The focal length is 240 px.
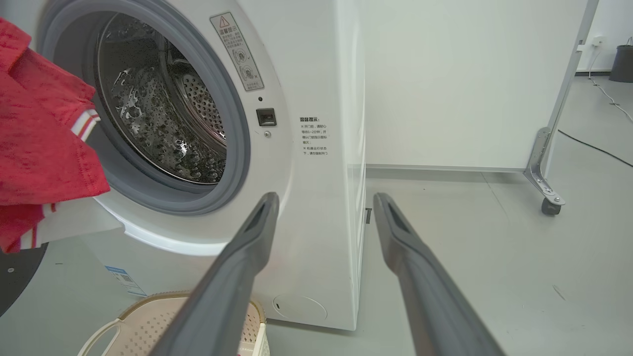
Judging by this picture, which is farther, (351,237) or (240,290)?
(351,237)

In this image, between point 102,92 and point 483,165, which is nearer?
point 102,92

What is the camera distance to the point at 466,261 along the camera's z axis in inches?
24.60

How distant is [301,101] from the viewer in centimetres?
24.4

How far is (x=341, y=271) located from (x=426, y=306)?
1.086 feet

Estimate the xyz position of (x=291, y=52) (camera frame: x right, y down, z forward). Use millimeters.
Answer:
(-21, -130, 221)

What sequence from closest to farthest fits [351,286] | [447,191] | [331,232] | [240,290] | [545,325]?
[240,290], [331,232], [351,286], [545,325], [447,191]

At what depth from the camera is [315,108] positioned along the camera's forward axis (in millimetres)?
245

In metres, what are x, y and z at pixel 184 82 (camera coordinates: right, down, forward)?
(-0.364, -0.313, 0.676)

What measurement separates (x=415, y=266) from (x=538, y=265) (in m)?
0.759

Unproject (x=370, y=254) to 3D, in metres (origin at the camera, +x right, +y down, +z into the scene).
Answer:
(0.156, 0.168, 0.677)

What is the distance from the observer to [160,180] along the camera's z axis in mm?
447

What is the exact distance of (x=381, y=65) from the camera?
0.735 meters

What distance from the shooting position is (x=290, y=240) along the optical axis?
0.361 metres

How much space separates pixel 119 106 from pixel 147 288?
399 mm

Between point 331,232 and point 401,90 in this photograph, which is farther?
point 401,90

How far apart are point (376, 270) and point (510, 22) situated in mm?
734

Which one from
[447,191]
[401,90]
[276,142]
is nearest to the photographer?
[276,142]

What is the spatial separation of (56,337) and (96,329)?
10.2cm

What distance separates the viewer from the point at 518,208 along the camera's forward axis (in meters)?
0.769

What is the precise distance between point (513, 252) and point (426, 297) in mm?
768

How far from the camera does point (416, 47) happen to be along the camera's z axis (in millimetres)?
686

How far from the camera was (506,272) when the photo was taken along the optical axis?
22.94 inches
